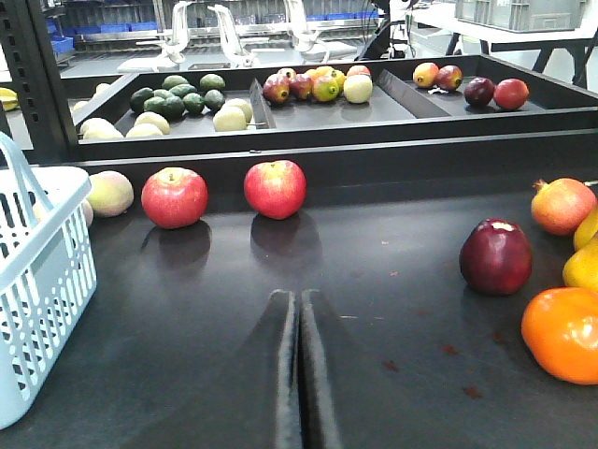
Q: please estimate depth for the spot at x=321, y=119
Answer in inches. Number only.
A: 48.7
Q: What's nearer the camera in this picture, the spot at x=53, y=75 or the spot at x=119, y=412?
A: spot at x=119, y=412
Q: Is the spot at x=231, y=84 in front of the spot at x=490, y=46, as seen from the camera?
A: yes
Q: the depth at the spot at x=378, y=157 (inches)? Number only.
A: 32.8
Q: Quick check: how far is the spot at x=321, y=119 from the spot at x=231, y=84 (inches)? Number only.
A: 19.1
